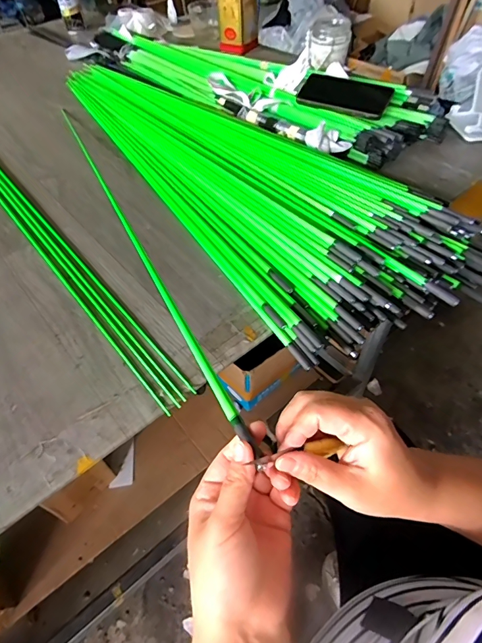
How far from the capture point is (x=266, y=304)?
0.456 m

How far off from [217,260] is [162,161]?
0.268 metres

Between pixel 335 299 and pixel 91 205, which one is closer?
pixel 335 299

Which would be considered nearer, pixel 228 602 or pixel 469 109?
pixel 228 602

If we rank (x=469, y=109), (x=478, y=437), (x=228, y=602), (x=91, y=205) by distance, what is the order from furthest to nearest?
(x=478, y=437), (x=469, y=109), (x=91, y=205), (x=228, y=602)

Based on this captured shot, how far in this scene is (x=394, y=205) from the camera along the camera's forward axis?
20.28 inches

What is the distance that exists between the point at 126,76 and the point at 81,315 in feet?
2.445

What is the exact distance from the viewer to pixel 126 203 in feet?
2.073

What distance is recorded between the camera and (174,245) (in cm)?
55.2

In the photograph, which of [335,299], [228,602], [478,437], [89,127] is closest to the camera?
[228,602]

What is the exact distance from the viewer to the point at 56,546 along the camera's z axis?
886 millimetres

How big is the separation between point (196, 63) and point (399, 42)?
147.3cm

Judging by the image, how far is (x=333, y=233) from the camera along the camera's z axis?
18.98 inches

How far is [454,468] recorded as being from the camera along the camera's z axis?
283mm

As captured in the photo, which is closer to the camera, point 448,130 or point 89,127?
point 448,130

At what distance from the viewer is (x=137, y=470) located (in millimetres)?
993

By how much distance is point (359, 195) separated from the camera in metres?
0.536

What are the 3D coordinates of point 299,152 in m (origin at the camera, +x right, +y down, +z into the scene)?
(0.092, -0.270, 0.626)

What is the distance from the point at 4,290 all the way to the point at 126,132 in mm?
421

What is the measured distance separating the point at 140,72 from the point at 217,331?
801mm

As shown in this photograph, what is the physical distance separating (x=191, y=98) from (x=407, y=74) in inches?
57.51

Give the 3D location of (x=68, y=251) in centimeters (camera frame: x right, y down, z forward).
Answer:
(-25.1, -10.0, 54.9)

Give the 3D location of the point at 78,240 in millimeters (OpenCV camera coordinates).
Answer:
(-245, -119, 566)
